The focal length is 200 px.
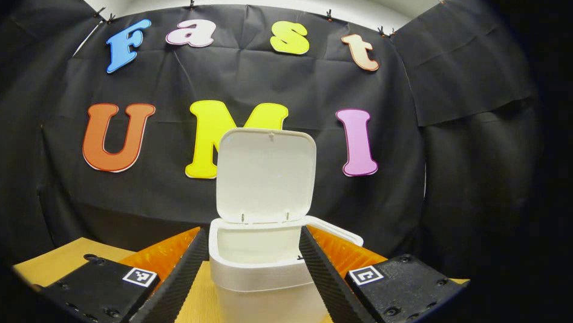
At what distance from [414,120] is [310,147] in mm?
721

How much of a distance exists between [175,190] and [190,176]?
0.07 meters

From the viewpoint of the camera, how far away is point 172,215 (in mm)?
490

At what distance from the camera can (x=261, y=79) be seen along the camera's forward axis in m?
0.64

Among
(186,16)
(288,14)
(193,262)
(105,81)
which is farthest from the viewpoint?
(288,14)

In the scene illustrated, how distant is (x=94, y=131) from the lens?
408mm

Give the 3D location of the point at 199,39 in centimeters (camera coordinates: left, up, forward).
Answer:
(33.1, 55.5, 57.3)

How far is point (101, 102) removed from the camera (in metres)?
0.43

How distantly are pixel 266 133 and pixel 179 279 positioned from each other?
0.27 m

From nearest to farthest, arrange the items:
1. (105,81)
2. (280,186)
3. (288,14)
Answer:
(280,186), (105,81), (288,14)

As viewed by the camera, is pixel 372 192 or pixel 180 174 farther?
pixel 372 192

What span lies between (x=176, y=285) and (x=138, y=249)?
2.055 ft

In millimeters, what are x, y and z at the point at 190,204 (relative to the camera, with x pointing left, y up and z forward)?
(279, -152, 515)

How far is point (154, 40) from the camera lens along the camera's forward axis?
51.0cm

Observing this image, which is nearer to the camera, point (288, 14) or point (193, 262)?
point (193, 262)

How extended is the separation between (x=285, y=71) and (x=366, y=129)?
1.340ft

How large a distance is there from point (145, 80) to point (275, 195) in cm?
63.8

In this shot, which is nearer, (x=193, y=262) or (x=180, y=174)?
(x=193, y=262)

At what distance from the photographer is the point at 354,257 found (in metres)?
0.10

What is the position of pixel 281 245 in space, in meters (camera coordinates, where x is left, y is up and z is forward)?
(0.004, -0.189, 0.353)

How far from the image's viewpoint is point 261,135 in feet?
1.03

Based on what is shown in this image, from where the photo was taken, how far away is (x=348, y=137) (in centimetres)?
69.2

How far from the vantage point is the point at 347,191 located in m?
0.68
